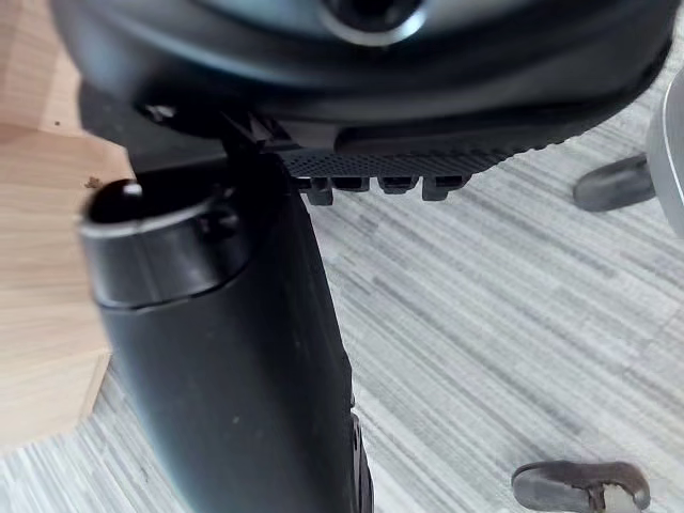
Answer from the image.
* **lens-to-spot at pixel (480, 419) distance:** 579 mm
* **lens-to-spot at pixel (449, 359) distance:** 597 mm
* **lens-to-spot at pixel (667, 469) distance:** 458 mm
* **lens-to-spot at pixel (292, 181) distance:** 68 mm
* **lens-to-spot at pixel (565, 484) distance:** 488 mm
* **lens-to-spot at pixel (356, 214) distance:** 661 mm
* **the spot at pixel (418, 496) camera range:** 642 mm
